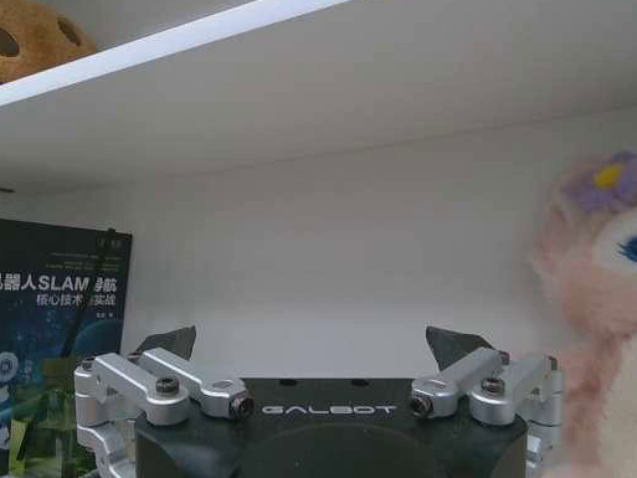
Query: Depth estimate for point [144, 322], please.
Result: 0.585 m
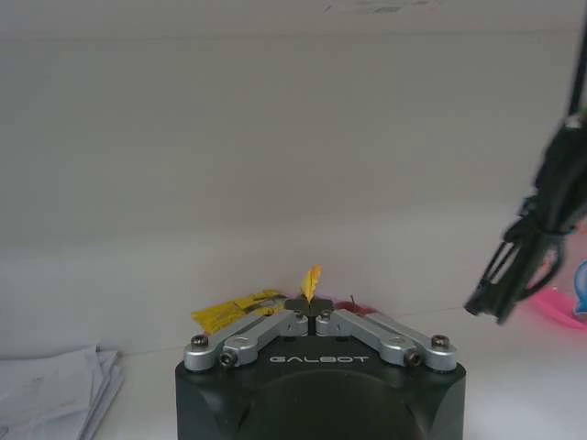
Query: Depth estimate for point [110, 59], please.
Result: 0.376 m
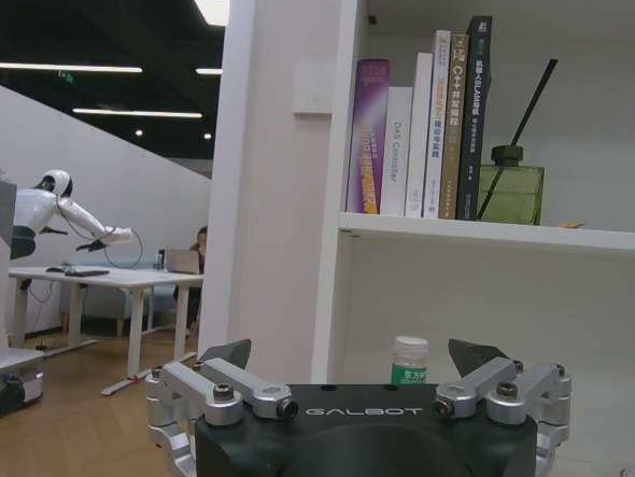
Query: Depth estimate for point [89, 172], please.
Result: 4.234 m
